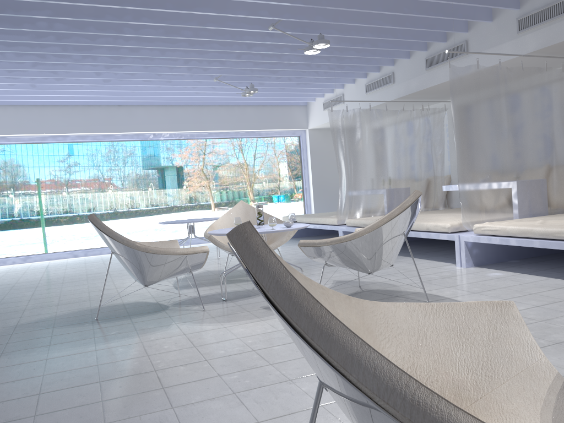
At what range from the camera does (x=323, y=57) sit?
6.38 metres

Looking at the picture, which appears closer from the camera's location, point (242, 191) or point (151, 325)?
point (151, 325)

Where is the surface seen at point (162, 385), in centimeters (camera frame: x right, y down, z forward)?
(-52, 76, 214)

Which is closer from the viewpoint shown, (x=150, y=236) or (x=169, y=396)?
(x=169, y=396)

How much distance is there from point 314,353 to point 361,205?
608 centimetres

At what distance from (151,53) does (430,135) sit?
3982 millimetres

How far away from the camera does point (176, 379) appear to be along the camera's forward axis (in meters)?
2.20

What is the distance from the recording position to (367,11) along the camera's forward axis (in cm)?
461

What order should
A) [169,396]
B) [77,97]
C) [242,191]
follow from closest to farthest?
[169,396] → [77,97] → [242,191]

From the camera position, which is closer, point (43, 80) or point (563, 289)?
point (563, 289)

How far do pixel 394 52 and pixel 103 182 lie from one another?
6.18 meters

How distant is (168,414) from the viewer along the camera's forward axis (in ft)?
6.06

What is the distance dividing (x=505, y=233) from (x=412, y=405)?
3861 millimetres

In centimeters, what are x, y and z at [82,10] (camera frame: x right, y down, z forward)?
(-175, -177, 429)

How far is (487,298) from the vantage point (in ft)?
10.7

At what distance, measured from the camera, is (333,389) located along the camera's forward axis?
27.8 inches

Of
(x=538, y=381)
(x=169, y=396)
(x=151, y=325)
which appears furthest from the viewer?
(x=151, y=325)

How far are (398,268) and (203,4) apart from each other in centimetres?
302

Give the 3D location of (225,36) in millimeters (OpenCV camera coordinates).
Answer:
(-595, -1848, 5146)

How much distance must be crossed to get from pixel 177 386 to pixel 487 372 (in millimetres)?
1391

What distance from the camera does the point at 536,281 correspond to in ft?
12.1

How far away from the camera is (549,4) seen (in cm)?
454

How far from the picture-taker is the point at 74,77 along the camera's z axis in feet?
20.3
